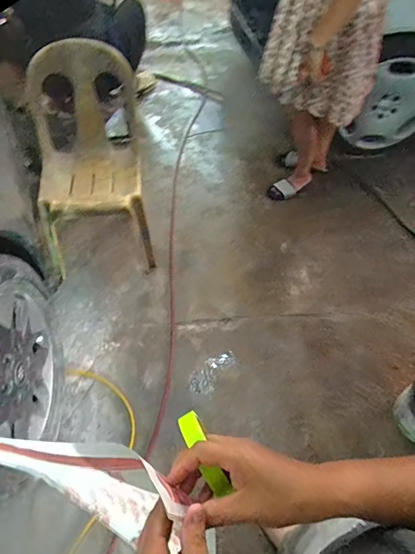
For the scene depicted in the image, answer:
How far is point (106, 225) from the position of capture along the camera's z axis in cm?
190.7

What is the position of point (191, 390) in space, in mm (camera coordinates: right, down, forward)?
(-61, 429, 1530)

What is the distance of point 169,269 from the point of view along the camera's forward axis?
6.227ft

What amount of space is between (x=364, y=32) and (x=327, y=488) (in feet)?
6.19

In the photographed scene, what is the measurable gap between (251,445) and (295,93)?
1.78 meters

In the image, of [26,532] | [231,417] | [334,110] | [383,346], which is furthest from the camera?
[334,110]

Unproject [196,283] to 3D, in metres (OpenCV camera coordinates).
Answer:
(-0.051, 0.029, 1.856)

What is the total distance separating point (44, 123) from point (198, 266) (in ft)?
2.88

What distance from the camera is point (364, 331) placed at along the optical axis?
170.6cm

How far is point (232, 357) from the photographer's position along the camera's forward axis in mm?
1688

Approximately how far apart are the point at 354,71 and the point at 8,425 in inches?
76.95

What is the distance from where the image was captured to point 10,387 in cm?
115.5

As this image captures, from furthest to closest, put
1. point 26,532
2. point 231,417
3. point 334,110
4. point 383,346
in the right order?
1. point 334,110
2. point 383,346
3. point 231,417
4. point 26,532

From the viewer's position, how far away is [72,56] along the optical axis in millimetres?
1501

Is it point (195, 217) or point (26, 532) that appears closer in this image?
point (26, 532)

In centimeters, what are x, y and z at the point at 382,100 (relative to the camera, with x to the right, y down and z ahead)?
(107.3, -107.9, 248.6)

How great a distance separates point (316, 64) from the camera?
5.522ft

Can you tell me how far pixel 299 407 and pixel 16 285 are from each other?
1090 mm

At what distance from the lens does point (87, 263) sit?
1882 millimetres

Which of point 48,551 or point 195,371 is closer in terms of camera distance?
point 48,551

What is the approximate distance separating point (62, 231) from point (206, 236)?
680 millimetres

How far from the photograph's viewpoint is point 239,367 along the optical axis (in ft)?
5.15

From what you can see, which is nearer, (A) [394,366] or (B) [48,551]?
(B) [48,551]
